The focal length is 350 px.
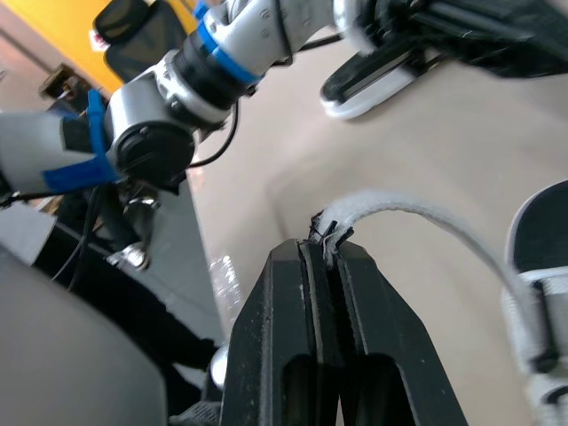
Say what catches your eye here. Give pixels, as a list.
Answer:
- white strap [398, 201]

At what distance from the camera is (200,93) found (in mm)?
257

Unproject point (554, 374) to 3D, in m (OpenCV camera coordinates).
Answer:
(0.104, 0.062, 0.133)

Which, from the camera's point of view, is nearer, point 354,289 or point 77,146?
point 354,289

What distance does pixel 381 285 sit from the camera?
0.069 m

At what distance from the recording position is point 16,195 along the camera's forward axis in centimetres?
28.6

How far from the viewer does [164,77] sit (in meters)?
0.259

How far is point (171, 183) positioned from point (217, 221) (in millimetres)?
95

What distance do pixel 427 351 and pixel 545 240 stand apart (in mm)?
150

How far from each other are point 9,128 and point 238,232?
8.16 inches

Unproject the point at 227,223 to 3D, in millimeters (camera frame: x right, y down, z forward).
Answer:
(-65, 10, 385)

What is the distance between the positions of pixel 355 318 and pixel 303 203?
258 mm

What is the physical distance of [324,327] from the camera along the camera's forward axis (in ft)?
0.205

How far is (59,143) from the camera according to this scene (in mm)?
263

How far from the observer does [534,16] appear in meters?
0.108

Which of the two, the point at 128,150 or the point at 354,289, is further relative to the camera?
the point at 128,150

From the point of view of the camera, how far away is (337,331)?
6.3cm

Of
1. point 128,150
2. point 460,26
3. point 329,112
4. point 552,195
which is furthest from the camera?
point 329,112
